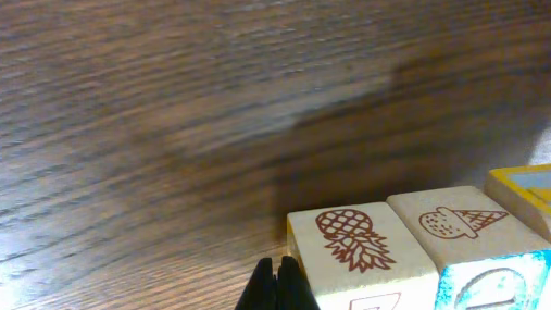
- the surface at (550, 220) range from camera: 8.5 cm
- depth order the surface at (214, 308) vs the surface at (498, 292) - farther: The surface at (214, 308)
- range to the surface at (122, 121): 7.9 cm
